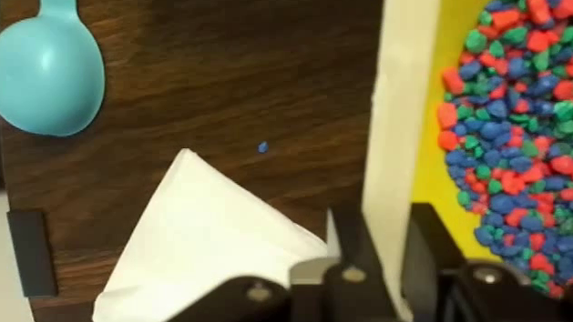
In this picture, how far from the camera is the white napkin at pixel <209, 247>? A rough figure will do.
31 centimeters

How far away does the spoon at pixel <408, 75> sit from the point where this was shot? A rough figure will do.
15 centimeters

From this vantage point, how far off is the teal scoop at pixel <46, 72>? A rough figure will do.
32 centimeters

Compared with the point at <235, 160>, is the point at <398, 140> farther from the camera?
nope

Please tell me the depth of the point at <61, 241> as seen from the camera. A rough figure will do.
36 centimeters

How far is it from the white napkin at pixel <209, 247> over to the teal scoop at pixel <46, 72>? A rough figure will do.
12 centimeters

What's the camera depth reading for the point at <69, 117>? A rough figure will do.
33 centimeters

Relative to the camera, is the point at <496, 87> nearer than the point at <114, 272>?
yep

